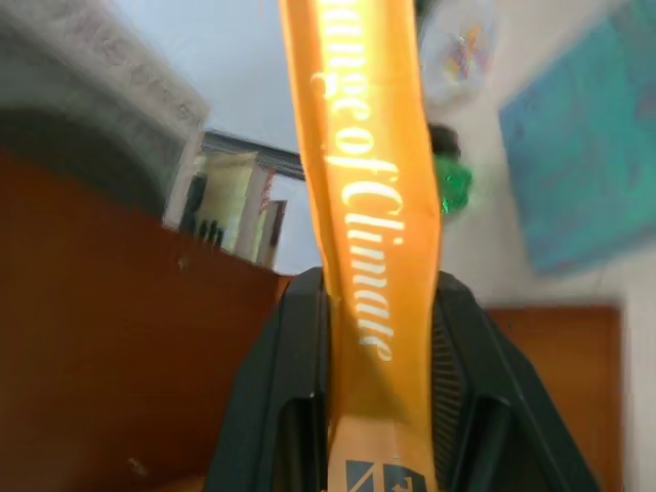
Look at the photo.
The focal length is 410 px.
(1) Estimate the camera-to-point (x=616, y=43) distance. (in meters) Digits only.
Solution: 0.281
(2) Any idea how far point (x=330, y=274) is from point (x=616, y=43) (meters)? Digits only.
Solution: 0.322
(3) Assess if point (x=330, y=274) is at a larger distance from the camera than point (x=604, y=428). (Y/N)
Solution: N
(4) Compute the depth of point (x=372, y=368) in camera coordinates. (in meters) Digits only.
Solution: 0.078
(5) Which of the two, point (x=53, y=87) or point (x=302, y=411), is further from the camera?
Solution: point (x=53, y=87)
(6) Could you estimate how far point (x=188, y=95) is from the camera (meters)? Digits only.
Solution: 0.295
